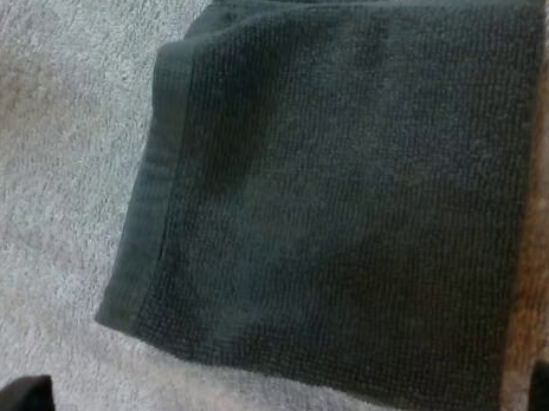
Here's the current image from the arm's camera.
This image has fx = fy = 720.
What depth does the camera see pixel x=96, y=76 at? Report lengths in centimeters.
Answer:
32.6 cm
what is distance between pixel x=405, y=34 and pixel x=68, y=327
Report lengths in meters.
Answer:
0.190 m
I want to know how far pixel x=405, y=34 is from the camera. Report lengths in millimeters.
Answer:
276 mm
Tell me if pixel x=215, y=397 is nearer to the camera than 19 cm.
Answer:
no
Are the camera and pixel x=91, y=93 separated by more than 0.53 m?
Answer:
no
